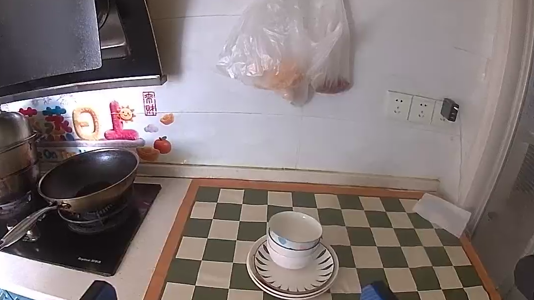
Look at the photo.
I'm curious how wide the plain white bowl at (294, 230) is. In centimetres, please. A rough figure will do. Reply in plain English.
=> The breadth of the plain white bowl at (294, 230) is about 12 centimetres.
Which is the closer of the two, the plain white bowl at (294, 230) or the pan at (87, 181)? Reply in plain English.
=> Between the plain white bowl at (294, 230) and the pan at (87, 181), the one closer to the camera is the plain white bowl.
